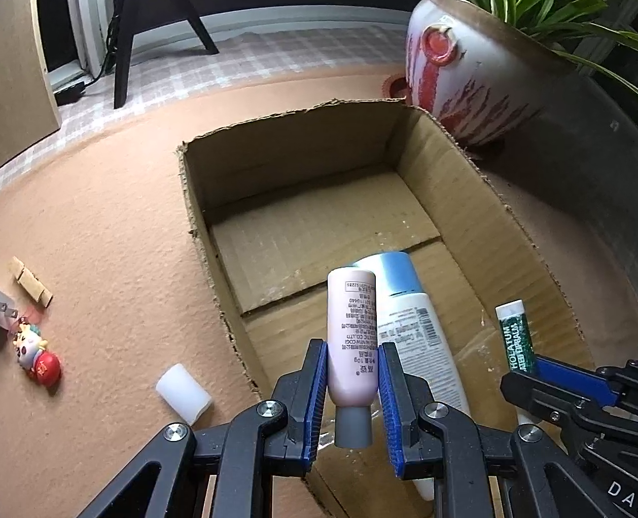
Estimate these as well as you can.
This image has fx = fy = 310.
Compute the depth of the pink tube seen at (350, 327) in camera coordinates. A rough figure will do. Spell it out.
Answer:
Eleven centimetres.
Check: the bench seen at (112, 251) nearer than 41 centimetres to camera? Write 1 for yes and 0 for no.
Answer:
1
Are the camera and the point at (360, 275) less than 20 centimetres apart? Write 1 for yes and 0 for no.
Answer:
1
Tell me the distance between the bench seen at (112, 251) and the pink tube seen at (350, 327). A rough figure will do. Spell it out.
Answer:
Eighteen centimetres.
